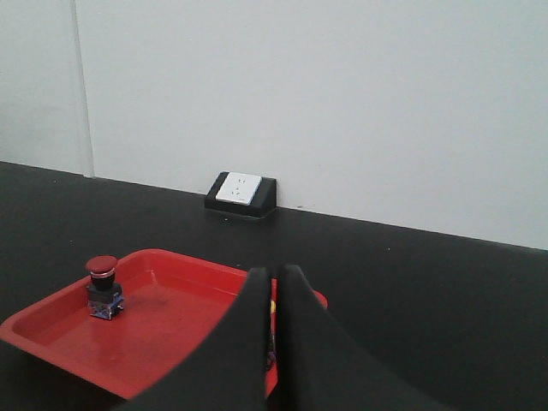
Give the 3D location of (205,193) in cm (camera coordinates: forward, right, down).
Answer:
(108.9, -17.1, 0.3)

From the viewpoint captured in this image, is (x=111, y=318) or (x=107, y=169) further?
(x=107, y=169)

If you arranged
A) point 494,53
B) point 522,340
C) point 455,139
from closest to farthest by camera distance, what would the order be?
1. point 522,340
2. point 494,53
3. point 455,139

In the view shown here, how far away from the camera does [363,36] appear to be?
2.740ft

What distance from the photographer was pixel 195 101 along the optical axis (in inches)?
40.42

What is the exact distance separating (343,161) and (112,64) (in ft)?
2.117

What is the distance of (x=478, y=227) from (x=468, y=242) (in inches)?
1.70

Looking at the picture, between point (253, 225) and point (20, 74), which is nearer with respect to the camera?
point (253, 225)

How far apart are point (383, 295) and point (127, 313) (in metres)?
0.367

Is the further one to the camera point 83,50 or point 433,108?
point 83,50

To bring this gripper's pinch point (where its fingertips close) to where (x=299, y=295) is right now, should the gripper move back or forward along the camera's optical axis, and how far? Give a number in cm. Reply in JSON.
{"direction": "back", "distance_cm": 2.3}

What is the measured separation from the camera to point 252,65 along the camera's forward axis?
3.092 ft

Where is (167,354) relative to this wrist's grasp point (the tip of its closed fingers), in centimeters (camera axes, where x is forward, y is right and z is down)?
(37.4, -12.2, 15.9)

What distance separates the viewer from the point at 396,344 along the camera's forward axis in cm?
53.0

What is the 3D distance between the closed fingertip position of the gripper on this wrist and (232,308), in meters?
0.032

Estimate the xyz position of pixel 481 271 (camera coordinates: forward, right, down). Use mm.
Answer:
(719, 353, 135)

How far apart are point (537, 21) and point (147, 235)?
0.796m

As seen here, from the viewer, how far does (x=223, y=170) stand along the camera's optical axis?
1.051 metres

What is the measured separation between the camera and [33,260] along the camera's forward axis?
0.723m

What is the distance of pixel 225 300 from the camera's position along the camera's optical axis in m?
0.610

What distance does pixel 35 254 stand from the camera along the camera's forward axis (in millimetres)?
744

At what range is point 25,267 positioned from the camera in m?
0.699

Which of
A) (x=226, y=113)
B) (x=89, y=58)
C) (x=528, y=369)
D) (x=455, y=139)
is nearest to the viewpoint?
(x=528, y=369)

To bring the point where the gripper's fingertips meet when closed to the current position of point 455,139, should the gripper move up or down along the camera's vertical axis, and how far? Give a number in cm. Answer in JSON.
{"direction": "up", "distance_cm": 13.2}

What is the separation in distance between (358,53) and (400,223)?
1.192 ft

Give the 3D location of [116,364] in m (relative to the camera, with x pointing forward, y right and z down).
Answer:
(0.479, -0.174, 0.194)

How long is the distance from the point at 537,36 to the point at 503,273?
16.08 inches
